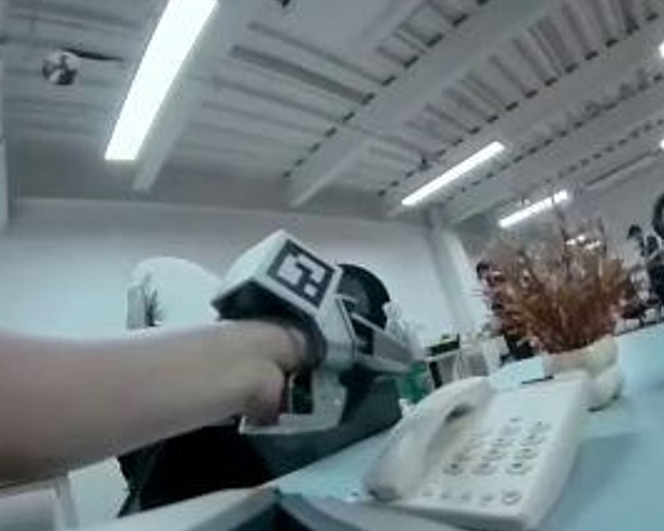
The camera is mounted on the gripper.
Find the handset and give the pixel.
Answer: [400, 452]
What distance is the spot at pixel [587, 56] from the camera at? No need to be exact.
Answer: 3135 millimetres
